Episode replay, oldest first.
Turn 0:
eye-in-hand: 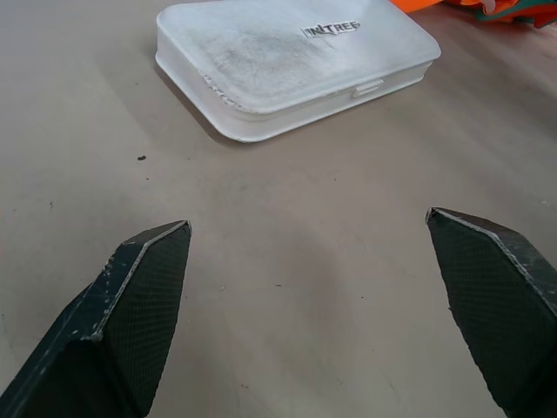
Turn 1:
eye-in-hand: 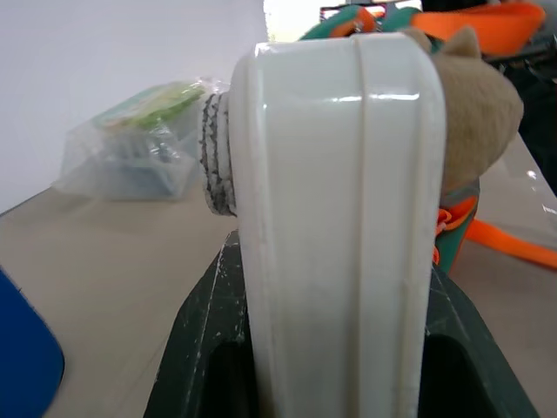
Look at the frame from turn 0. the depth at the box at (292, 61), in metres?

0.185 meters.

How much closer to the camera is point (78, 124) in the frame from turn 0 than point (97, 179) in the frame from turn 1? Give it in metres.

0.339 meters.

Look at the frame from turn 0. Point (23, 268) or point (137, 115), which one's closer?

Point (23, 268).

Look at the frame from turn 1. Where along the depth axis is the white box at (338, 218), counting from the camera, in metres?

0.057 meters.

